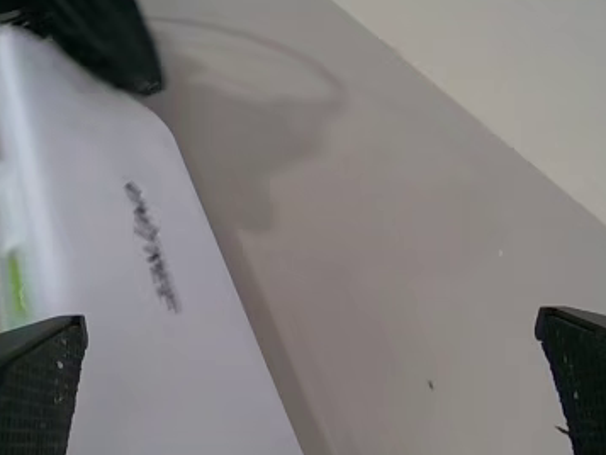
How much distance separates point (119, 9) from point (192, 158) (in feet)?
0.24

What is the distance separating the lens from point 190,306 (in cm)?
21.2

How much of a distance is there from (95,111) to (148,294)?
0.09m

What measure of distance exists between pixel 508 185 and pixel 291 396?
0.540ft

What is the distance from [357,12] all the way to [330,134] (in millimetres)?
132

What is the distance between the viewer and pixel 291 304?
25.7 centimetres

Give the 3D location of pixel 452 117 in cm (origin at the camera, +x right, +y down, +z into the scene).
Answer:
(7.9, -5.7, 36.5)

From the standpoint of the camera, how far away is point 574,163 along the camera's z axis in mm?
350

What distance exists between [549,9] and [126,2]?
31.3 cm

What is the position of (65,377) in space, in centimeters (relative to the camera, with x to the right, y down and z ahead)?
(-3.4, 2.1, 9.1)

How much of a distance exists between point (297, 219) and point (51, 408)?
21.0cm

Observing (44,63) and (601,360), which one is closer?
(601,360)

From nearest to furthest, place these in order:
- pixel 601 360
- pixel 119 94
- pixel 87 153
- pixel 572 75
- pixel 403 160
pixel 601 360
pixel 87 153
pixel 119 94
pixel 403 160
pixel 572 75

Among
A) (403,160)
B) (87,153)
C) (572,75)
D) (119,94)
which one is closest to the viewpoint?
(87,153)

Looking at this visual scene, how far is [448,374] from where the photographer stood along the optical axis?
240mm

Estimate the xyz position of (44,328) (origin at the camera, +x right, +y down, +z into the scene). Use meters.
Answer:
(-0.036, 0.014, 0.089)

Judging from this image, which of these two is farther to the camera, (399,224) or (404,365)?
(399,224)

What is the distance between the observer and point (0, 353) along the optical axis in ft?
0.24

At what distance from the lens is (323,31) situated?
1.347ft

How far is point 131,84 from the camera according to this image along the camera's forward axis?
261 millimetres

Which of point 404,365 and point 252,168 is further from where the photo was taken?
point 252,168

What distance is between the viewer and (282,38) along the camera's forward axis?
39.9cm

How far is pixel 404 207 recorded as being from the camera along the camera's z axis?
12.06 inches
